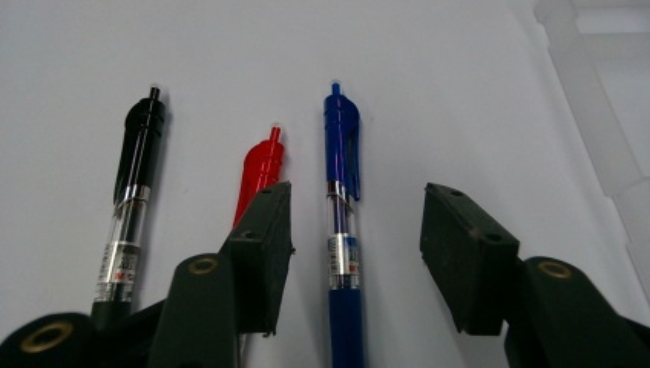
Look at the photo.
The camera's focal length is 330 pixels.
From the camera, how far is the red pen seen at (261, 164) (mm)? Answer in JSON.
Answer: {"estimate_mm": 140}
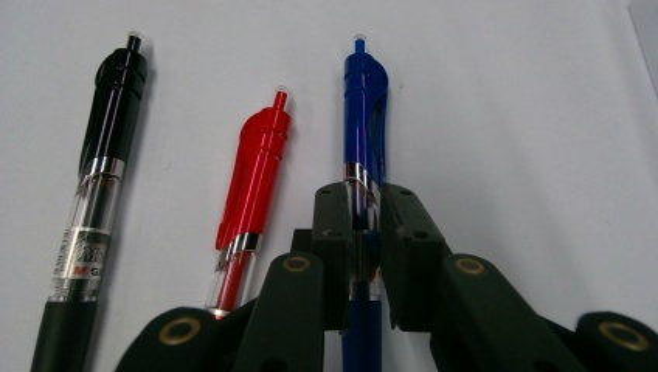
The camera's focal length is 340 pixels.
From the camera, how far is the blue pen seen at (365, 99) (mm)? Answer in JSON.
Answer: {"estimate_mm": 98}
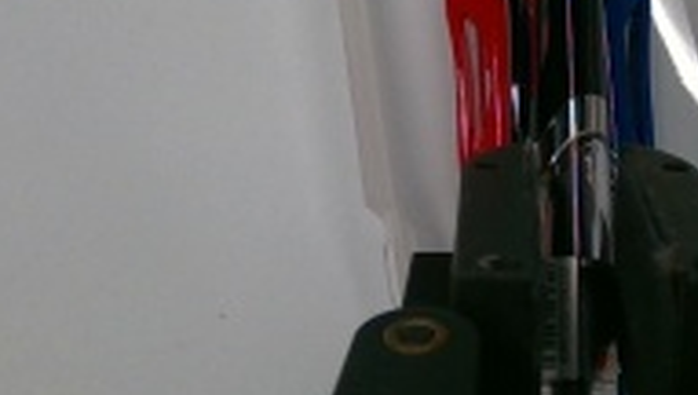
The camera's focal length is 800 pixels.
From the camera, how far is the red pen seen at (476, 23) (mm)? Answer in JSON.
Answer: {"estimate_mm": 124}
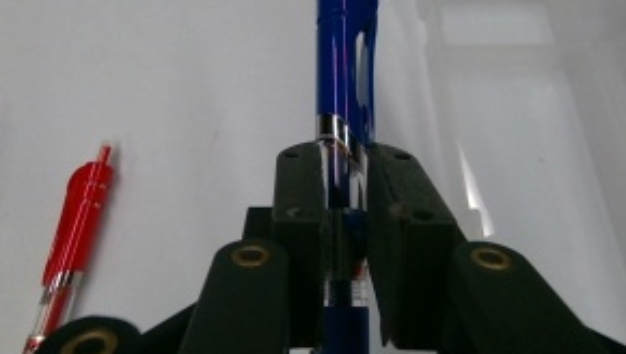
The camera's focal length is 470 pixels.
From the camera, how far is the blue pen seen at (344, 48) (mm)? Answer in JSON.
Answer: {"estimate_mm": 100}
